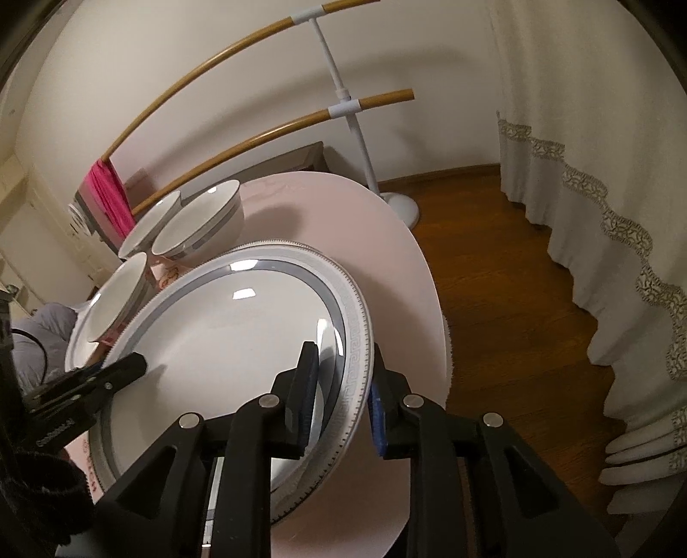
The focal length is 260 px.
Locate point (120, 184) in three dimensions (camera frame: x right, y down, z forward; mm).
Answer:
(-1346, -609, 1145)

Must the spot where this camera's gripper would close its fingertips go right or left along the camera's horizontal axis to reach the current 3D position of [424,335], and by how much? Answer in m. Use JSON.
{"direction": "right", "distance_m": 0.044}

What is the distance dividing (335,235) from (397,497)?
180 mm

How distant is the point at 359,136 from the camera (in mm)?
967

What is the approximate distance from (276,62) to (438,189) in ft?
3.40

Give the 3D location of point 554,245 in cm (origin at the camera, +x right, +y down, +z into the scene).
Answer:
(77.0, -13.0, 69.9)

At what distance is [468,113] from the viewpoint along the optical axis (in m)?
1.00

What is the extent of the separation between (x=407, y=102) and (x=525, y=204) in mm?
728

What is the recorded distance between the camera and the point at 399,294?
0.15 m

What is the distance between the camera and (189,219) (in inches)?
9.74

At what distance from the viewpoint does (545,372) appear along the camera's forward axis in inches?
21.96

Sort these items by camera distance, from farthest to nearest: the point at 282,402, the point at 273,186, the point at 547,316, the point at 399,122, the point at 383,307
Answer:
1. the point at 399,122
2. the point at 547,316
3. the point at 273,186
4. the point at 383,307
5. the point at 282,402

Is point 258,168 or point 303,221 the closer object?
point 303,221

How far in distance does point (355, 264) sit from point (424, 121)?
127.5 cm

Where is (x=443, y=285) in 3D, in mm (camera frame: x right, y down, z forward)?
(377, 11, 890)

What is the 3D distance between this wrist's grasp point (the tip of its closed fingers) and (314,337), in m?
0.01

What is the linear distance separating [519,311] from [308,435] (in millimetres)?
880

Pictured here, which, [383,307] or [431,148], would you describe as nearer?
[383,307]

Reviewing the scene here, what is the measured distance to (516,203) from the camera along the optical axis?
1000mm

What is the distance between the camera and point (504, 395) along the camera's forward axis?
1.898ft

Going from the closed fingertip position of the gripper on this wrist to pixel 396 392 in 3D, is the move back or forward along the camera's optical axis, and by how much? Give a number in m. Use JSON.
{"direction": "back", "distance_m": 0.051}

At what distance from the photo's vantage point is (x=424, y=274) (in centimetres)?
15.4

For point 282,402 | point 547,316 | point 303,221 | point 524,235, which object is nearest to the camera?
point 282,402

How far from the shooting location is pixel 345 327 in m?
0.11

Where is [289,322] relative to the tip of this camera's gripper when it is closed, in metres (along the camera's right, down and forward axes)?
(-0.028, -0.014, 0.016)

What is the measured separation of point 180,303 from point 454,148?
143.4 centimetres

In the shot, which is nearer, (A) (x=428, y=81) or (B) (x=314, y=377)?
(B) (x=314, y=377)
